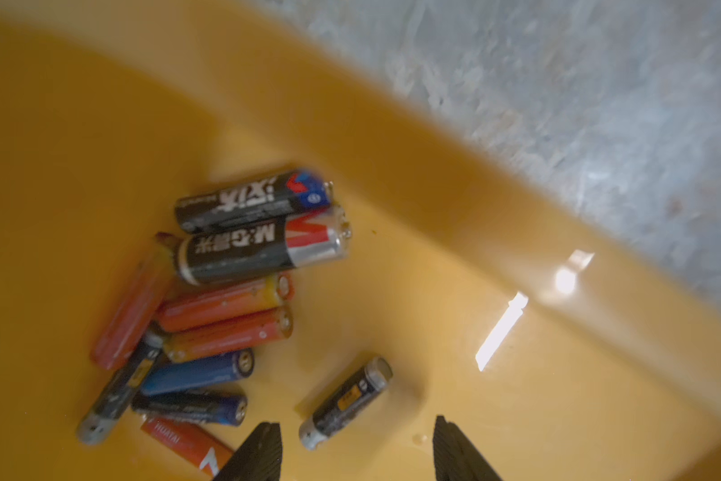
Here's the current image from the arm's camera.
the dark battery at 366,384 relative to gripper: right 0 centimeters, up 1 centimeter and forward 1 centimeter
